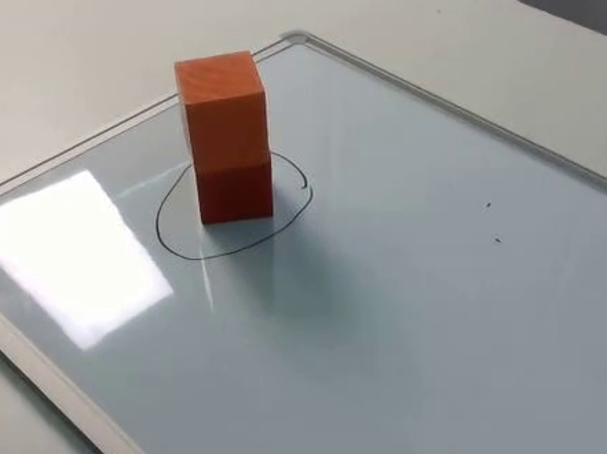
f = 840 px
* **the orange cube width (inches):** 1.9
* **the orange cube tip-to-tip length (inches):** 4.2
